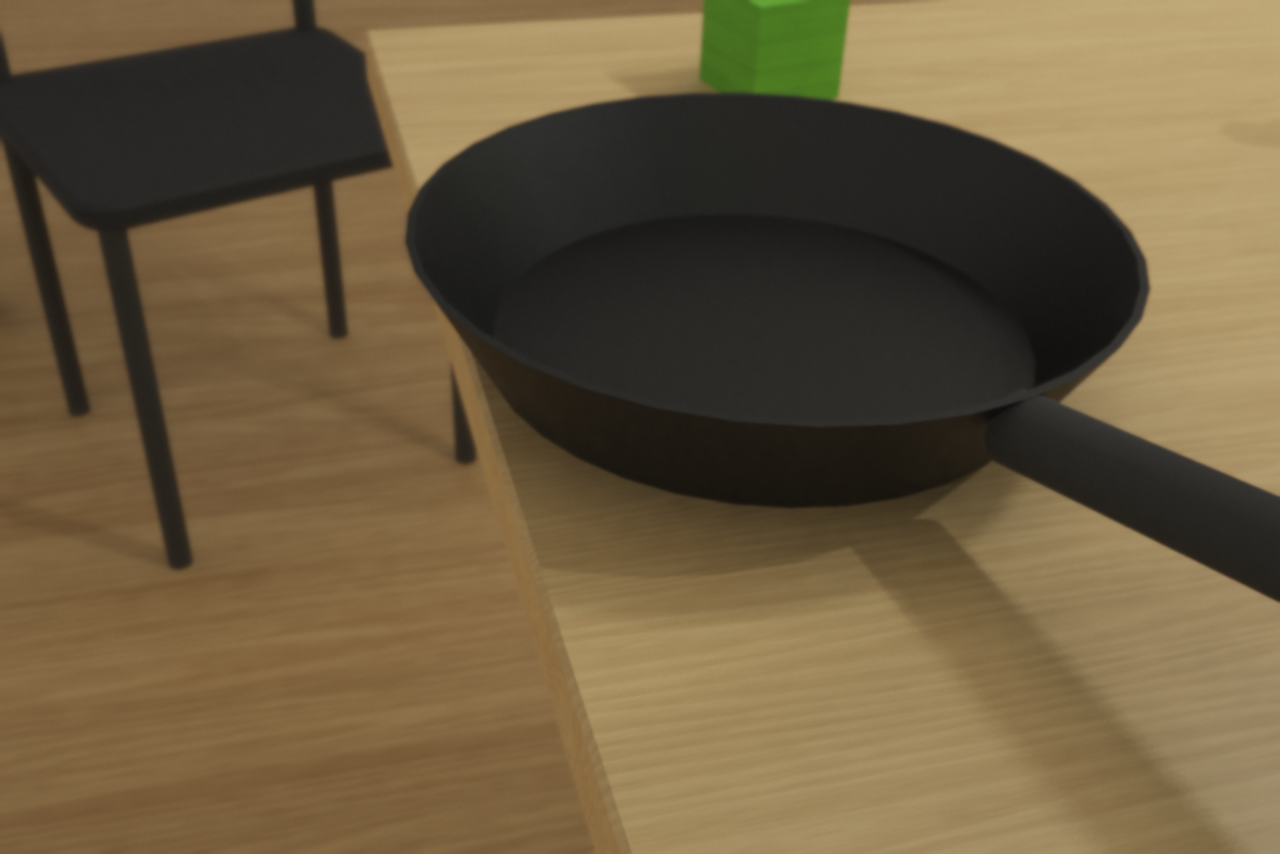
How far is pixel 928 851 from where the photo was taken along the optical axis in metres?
0.290

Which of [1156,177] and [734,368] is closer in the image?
[734,368]

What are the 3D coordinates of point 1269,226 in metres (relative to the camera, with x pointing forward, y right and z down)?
(0.559, 0.263, -0.084)

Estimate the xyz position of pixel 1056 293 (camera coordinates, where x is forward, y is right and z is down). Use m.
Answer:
(0.463, 0.144, -0.046)

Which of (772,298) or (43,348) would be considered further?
(43,348)

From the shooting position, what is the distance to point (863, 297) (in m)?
0.487

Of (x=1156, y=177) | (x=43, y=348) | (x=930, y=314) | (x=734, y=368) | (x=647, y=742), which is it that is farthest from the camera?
(x=43, y=348)

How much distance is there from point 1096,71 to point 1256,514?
0.474m

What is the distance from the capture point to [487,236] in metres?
0.480

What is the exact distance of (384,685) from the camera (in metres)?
1.411

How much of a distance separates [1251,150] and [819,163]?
234 millimetres

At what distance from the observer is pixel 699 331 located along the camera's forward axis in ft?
1.519

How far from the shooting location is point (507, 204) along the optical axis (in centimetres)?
49.4

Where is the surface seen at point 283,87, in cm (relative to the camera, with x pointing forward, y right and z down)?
(156.6, -41.7, -39.7)

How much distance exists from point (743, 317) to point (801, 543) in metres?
0.120

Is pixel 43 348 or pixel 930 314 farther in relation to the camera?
pixel 43 348

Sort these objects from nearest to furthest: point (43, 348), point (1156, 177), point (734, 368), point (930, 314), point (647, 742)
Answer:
point (647, 742), point (734, 368), point (930, 314), point (1156, 177), point (43, 348)

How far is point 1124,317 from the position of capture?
0.404 metres

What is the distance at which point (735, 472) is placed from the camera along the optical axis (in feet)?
1.215

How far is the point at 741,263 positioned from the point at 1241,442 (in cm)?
18.5

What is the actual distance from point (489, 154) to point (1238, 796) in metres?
0.324

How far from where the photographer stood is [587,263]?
50.2cm

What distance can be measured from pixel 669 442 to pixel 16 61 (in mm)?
2995
